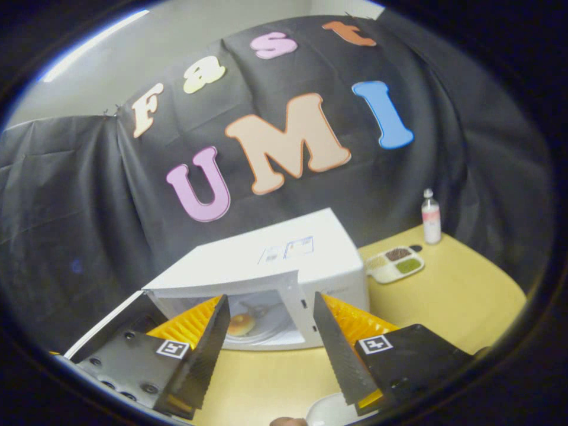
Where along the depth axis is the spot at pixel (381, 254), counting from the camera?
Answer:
Approximately 0.582m.
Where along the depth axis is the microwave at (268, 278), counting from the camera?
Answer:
Approximately 0.240m.
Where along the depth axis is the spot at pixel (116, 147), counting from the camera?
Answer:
Approximately 0.692m.
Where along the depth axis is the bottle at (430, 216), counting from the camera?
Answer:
Approximately 0.480m.
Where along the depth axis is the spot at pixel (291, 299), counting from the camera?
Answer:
Approximately 0.245m.
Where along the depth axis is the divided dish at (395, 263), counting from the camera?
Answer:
Approximately 0.496m.
